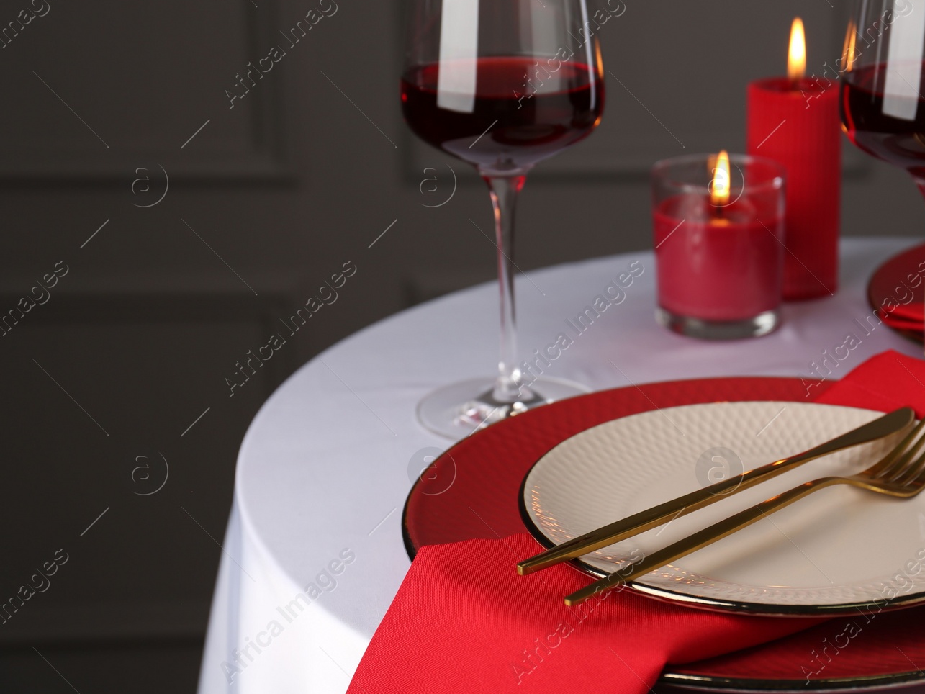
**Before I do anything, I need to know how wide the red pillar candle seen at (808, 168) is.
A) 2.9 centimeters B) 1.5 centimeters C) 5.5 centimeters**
C

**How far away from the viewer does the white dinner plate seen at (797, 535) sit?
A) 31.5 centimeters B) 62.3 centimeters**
B

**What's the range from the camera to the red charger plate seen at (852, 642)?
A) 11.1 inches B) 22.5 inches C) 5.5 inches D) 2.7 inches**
B

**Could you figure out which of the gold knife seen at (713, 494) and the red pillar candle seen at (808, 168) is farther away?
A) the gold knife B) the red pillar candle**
B

